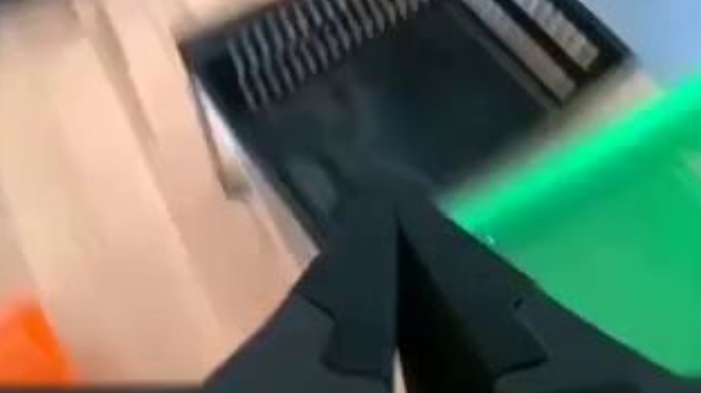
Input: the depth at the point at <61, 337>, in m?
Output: ~0.452 meters.
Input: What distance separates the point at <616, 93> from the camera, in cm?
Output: ~35.4 centimeters.
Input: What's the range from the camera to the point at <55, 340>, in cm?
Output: ~40.2 centimeters.
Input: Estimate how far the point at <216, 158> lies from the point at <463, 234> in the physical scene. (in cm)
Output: ~42.2 centimeters.
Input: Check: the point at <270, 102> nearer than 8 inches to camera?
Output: Nope.
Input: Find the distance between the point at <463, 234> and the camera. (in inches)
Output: ~3.7 inches.
